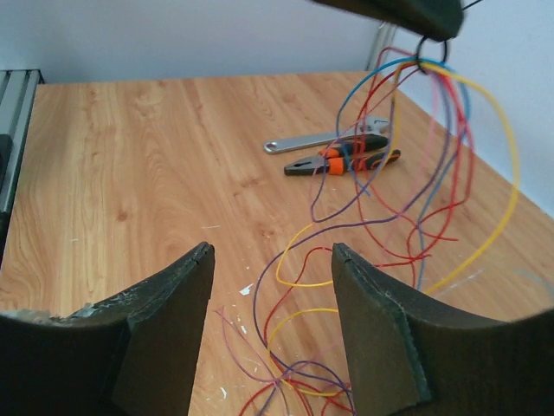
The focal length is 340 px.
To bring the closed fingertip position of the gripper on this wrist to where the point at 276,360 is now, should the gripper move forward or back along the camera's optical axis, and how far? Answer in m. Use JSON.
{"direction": "forward", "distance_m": 0.154}

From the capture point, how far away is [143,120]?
0.541 m

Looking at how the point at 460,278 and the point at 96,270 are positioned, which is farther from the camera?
the point at 460,278

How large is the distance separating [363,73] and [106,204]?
25.51 inches

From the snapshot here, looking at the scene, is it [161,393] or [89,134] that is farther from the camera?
[89,134]

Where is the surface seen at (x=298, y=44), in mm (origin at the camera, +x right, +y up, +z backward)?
(52, 353, -735)

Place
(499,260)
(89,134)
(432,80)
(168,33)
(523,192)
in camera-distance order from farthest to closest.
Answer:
(432,80) → (168,33) → (523,192) → (89,134) → (499,260)

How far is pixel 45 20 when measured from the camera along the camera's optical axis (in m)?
0.562

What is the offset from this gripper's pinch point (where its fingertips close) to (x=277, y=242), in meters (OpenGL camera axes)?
(0.010, -0.023, -0.252)

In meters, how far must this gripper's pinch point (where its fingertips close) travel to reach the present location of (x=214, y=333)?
0.199

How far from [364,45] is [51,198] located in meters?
0.726

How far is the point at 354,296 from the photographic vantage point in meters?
0.107

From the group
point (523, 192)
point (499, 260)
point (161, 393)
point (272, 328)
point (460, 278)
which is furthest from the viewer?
point (523, 192)

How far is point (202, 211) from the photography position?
41.9 centimetres

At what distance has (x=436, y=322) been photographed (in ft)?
0.208

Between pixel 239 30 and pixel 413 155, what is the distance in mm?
418

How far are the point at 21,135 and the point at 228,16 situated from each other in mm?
417

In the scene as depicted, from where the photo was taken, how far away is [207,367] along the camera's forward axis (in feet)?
0.956

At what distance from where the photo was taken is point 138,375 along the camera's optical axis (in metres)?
0.069

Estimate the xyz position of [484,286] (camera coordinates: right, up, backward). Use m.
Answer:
(0.248, -0.095, -0.394)

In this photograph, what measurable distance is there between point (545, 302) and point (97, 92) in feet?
2.377

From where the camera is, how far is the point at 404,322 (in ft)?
0.220

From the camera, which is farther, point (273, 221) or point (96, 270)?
point (273, 221)

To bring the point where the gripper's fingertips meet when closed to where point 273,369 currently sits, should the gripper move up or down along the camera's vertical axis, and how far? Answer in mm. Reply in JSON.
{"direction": "down", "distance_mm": 126}

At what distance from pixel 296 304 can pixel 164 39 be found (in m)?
0.557

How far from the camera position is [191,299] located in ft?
0.358

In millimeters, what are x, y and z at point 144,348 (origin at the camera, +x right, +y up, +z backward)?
(-28, -31, -72)
